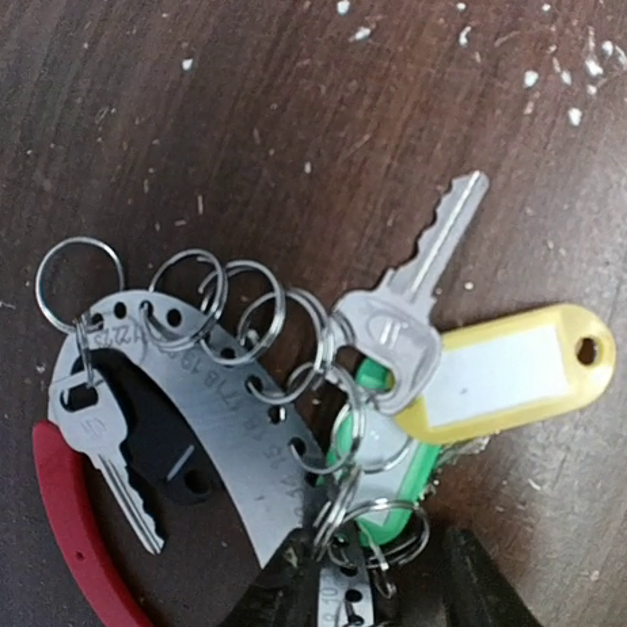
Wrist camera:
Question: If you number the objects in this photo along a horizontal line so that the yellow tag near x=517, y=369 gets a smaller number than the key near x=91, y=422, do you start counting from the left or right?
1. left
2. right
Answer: 2

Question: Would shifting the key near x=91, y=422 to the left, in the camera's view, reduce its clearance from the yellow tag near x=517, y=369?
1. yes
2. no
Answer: 2

